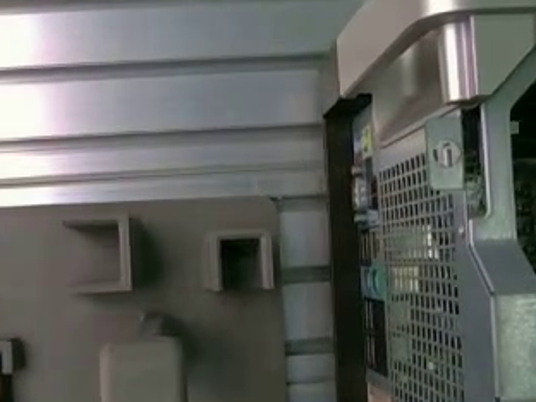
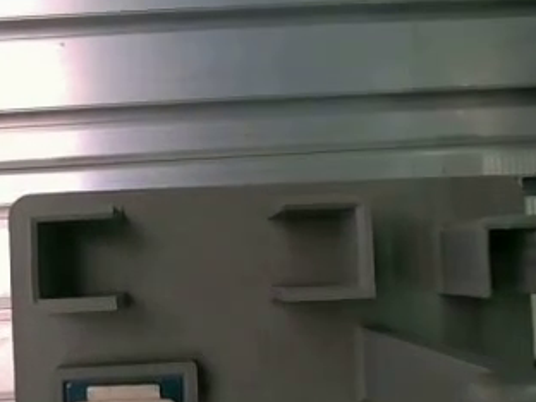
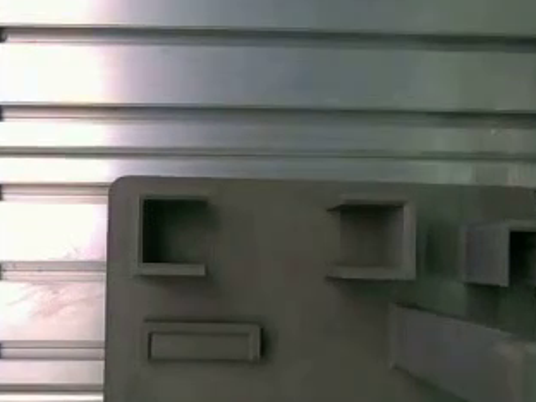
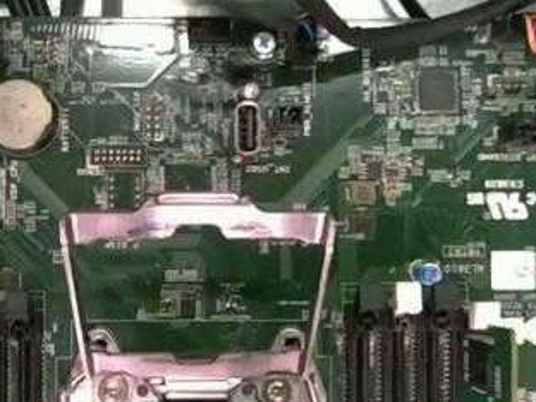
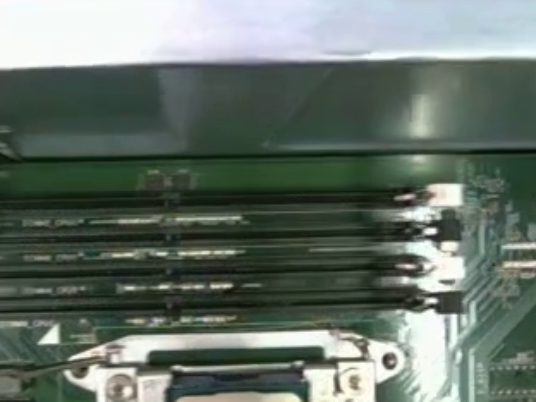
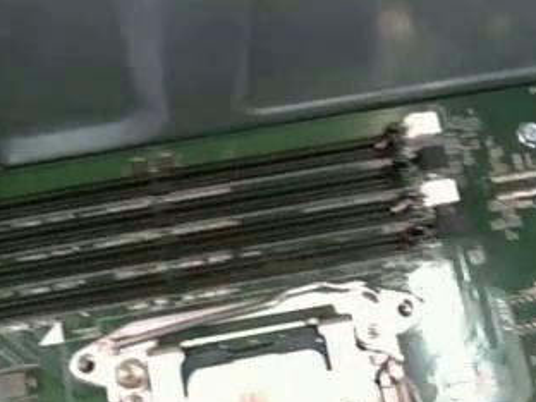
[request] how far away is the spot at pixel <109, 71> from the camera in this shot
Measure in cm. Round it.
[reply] The spot at pixel <109, 71> is at a depth of 17 cm.
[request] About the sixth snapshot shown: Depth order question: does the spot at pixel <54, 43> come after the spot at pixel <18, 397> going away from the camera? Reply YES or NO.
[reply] NO
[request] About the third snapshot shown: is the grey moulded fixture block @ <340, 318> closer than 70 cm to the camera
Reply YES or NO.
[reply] YES
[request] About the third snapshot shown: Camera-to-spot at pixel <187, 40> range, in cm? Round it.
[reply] Measured from the camera, the spot at pixel <187, 40> is 35 cm away.
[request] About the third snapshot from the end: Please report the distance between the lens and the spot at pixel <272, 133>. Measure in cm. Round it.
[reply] The range from the camera to the spot at pixel <272, 133> is 20 cm.
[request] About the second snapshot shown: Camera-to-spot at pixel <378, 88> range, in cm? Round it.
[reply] The image puts the spot at pixel <378, 88> at a depth of 30 cm.
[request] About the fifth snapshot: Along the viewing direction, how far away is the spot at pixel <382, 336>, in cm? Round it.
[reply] From the lens, the spot at pixel <382, 336> is about 21 cm away.
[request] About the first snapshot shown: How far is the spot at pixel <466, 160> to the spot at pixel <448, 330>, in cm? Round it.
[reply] A string stretched from the spot at pixel <466, 160> to the spot at pixel <448, 330> would measure 6 cm.
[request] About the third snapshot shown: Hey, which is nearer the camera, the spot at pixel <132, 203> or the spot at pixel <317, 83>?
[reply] Depth-wise, of the spot at pixel <132, 203> and the spot at pixel <317, 83>, the nearer is the spot at pixel <132, 203>.
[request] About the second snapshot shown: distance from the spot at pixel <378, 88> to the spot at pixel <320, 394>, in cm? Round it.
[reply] The straight-line distance between the spot at pixel <378, 88> and the spot at pixel <320, 394> is 13 cm.
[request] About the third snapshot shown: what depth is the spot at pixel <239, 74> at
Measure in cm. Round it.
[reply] The range from the camera to the spot at pixel <239, 74> is 35 cm.
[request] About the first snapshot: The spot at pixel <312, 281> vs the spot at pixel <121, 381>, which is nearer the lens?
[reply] Out of the spot at pixel <312, 281> and the spot at pixel <121, 381>, closest to the camera is the spot at pixel <121, 381>.
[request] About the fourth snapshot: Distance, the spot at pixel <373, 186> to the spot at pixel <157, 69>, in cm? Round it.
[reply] Straight-line distance, the spot at pixel <373, 186> to the spot at pixel <157, 69>: 7 cm.
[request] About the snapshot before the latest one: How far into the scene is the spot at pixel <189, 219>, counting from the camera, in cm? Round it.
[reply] The spot at pixel <189, 219> appears at a camera distance of 21 cm.
